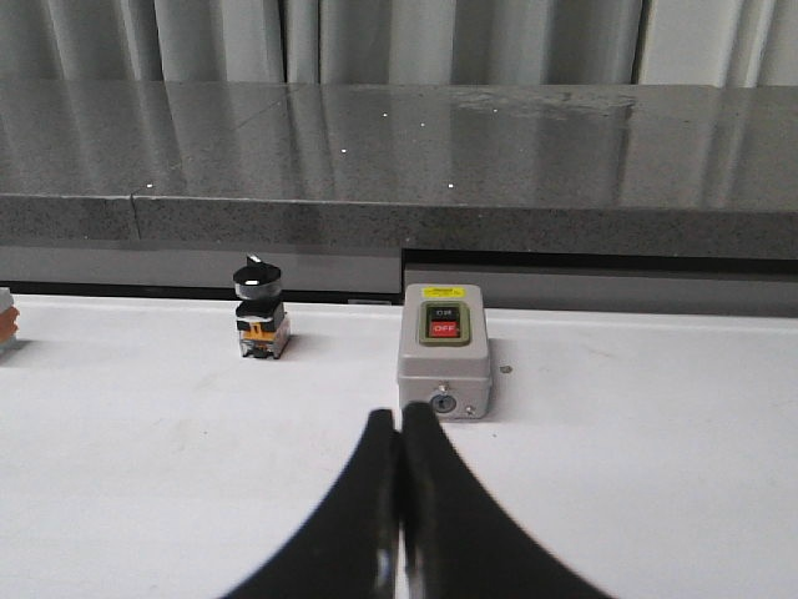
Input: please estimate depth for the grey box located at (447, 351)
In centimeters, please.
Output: 38.2 cm.
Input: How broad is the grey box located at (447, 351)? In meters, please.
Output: 0.056 m.
